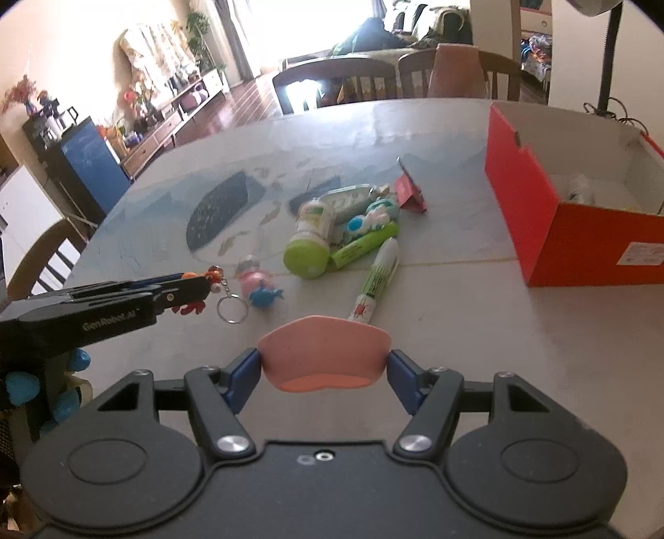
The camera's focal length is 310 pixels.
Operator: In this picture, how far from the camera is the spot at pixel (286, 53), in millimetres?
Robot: Around 2827 mm.
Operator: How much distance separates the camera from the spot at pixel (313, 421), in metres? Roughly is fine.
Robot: Around 0.23 m.
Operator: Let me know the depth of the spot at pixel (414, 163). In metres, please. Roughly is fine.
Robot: Around 0.41 m.
